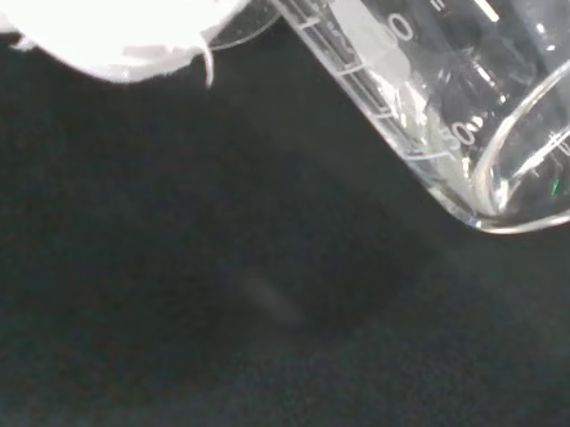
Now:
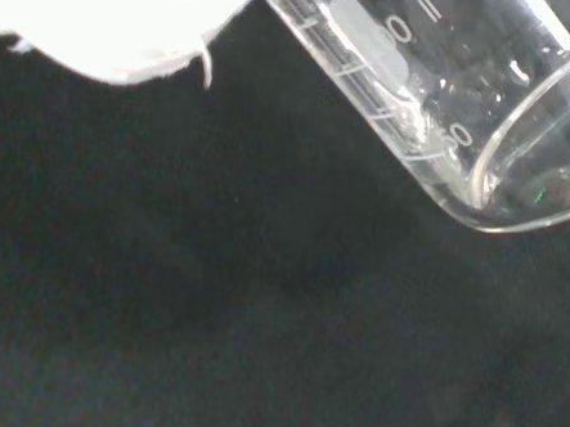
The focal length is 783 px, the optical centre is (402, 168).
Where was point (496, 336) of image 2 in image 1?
[534, 375]
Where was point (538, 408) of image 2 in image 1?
out of view
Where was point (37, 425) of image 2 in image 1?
out of view
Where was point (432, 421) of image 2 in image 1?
out of view
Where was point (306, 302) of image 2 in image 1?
[316, 347]
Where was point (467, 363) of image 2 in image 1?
[503, 408]
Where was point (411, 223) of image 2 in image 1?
[427, 253]
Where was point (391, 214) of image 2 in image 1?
[405, 245]
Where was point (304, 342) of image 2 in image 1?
[315, 391]
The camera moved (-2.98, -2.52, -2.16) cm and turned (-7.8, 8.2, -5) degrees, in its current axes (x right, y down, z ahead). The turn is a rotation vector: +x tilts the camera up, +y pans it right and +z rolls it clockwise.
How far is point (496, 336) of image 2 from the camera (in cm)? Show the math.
Same point in image 1: (534, 375)
Lens distortion: small
Corrected for the turn = (534, 375) rotated by (7.8, -8.2, 5) degrees = (406, 268)
Parallax in x = 406 − 496 = -90 px
Pixels from centre = 406 − 402 = 4 px
Depth = (focal length × move right − pixels from centre × move ahead) / parallax = (783 × (-2.98) − 4 × (-2.16)) / (-90) = (-2333.34 − (-8.64)) / (-90) = -2324.7 / (-90) = 25.8 cm
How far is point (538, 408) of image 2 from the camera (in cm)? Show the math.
Same point in image 1: out of view, so can't triangulate
Depth ≈ 25.9 cm
